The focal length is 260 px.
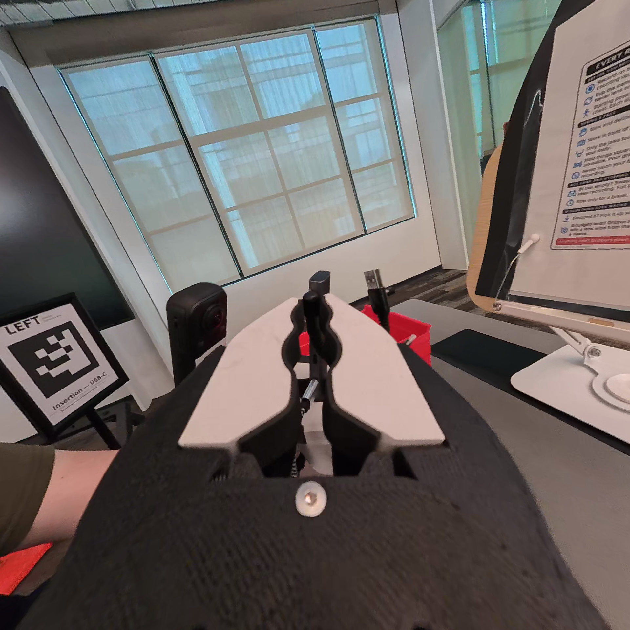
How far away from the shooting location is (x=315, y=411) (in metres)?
0.179

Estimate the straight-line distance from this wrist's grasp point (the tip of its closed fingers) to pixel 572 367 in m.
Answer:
0.463

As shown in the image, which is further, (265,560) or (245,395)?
(245,395)

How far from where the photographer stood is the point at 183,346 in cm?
19.7

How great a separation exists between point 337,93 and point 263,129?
2.966 feet

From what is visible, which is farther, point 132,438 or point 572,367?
point 572,367

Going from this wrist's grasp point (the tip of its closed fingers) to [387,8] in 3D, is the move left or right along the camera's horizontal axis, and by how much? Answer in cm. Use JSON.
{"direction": "right", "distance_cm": 73.5}

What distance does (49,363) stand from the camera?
2.219ft

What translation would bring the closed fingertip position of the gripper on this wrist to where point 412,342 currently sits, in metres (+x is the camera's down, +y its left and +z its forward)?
(0.051, -0.160, 0.282)

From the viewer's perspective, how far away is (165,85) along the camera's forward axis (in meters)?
2.352

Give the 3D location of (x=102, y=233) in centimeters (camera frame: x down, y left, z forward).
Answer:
(-66.9, 173.5, 215.9)

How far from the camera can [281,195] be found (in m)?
2.850

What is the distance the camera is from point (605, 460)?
27.3cm

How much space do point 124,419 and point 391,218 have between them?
3.212 m

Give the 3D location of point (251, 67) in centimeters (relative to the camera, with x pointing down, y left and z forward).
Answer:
(-236.2, 60.3, 252.2)

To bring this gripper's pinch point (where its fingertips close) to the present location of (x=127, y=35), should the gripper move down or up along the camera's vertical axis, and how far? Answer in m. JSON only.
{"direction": "up", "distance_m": 2.245}

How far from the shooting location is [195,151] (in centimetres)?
253.2

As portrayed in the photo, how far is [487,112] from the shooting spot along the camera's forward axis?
3.336 m

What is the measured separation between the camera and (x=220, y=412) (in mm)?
71

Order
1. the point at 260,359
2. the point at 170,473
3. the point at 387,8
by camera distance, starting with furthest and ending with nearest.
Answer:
1. the point at 387,8
2. the point at 260,359
3. the point at 170,473

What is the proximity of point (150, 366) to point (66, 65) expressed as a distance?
8.324 feet

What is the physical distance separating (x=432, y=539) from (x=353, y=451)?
29 millimetres

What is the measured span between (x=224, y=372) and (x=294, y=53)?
3.624 metres

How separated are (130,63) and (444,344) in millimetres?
3327

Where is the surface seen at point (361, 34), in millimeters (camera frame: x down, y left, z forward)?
(-2907, -478, 2743)

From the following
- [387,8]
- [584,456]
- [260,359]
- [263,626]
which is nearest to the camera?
[263,626]

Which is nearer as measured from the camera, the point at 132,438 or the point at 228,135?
the point at 132,438
